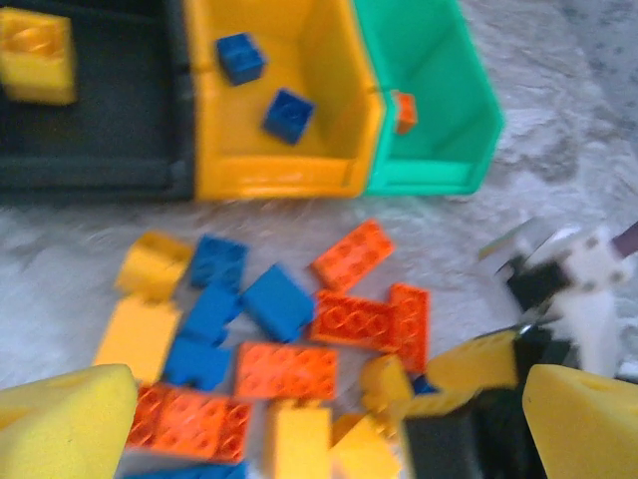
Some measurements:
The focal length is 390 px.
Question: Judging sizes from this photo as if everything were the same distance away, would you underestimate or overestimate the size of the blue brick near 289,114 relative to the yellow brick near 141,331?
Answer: Underestimate

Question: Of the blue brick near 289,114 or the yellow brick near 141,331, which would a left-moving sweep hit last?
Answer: The yellow brick

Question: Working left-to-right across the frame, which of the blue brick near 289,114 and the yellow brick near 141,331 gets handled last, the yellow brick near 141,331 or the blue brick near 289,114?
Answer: The blue brick

